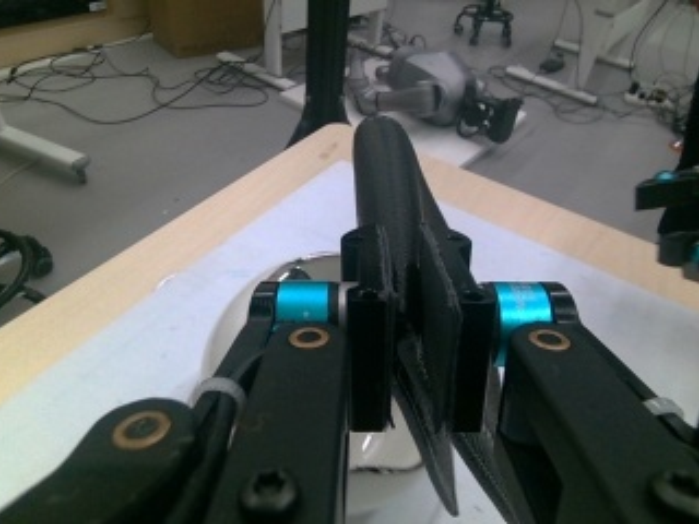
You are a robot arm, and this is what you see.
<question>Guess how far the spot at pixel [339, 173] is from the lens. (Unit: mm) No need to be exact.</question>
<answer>525 mm</answer>
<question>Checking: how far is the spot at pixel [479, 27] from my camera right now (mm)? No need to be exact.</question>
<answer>2749 mm</answer>
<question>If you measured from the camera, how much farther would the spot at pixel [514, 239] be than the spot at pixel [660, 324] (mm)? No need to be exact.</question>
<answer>66 mm</answer>
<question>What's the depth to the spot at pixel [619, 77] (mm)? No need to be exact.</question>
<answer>2578 mm</answer>
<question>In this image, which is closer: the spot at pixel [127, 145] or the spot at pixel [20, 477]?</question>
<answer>the spot at pixel [20, 477]</answer>
